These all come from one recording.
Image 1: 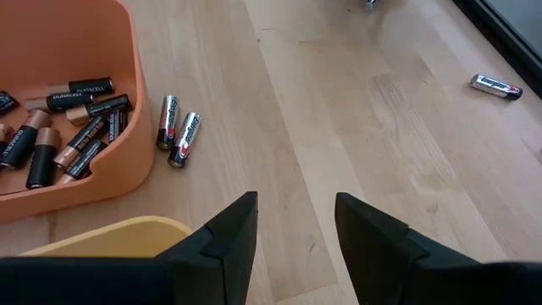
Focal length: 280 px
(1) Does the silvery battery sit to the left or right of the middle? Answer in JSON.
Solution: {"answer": "left"}
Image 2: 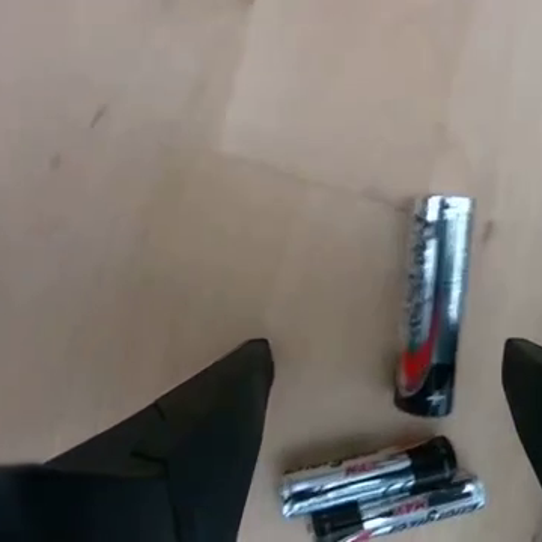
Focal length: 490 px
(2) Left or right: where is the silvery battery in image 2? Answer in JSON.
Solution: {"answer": "right"}
